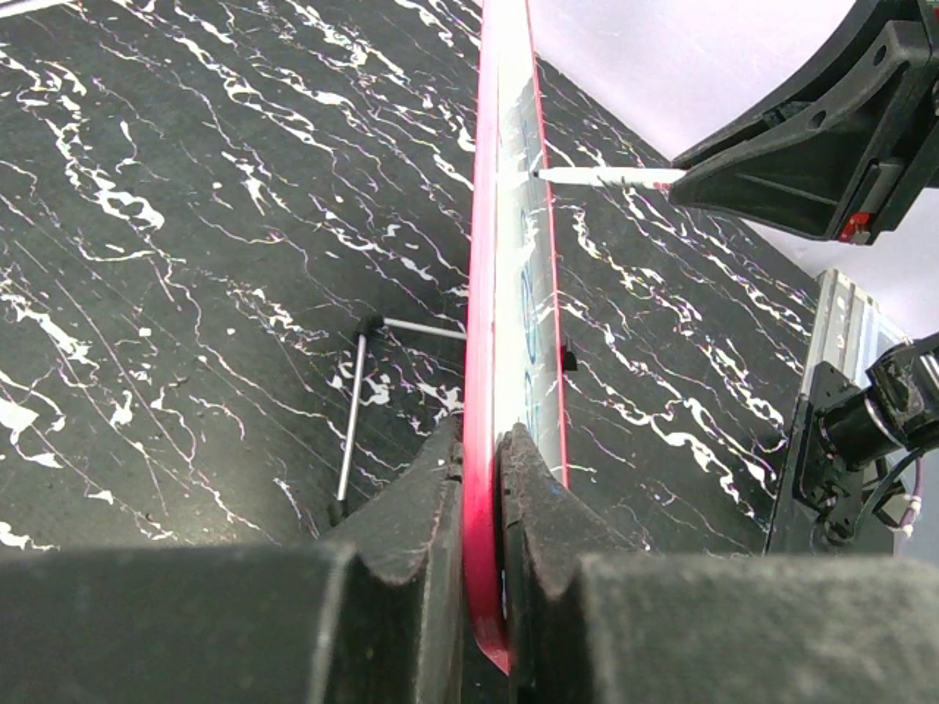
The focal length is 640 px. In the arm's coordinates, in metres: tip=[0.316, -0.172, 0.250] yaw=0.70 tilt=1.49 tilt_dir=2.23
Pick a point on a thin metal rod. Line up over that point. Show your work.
Thin metal rod: pixel (351, 426)
Where the gripper would land: (483, 434)
Offset right in the image ≈ 0.020 m (measured in the arm's xy plane; from this camera angle, the point appears left of the landing spot)
Offset up in the image ≈ 0.122 m
Image right, in the arm's axes = (cos(yaw), sin(yaw)) = (cos(0.70), sin(0.70)) = (0.765, 0.644)
Image up, in the arm's axes = (-sin(yaw), cos(yaw)) = (-0.644, 0.765)
Move = offset right × image right + offset up × image up = 0.020 × (0.765, 0.644) + 0.122 × (-0.644, 0.765) = (-0.063, 0.106) m
Target = tip + move = (0.316, -0.172) + (-0.063, 0.106) = (0.253, -0.066) m
Length of the move = √((-0.063)² + 0.106²) = 0.123 m
Lined up before the move (within 0.02 m)? 0.123 ≥ 0.02, so no
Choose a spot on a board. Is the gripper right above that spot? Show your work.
Board: pixel (511, 295)
Where the gripper would land: (483, 434)
Offset right in the image ≈ -0.002 m
Offset up in the image ≈ 0.027 m
Image right, in the arm's axes = (cos(yaw), sin(yaw)) = (cos(0.70), sin(0.70)) = (0.765, 0.644)
Image up, in the arm's axes = (-sin(yaw), cos(yaw)) = (-0.644, 0.765)
Move = offset right × image right + offset up × image up = -0.002 × (0.765, 0.644) + 0.027 × (-0.644, 0.765) = (-0.019, 0.019) m
Target = tip + move = (0.316, -0.172) + (-0.019, 0.019) = (0.297, -0.153) m
Length of the move = √((-0.019)² + 0.019²) = 0.027 m
Lined up (within 0.02 m)? 0.027 ≥ 0.02, so no
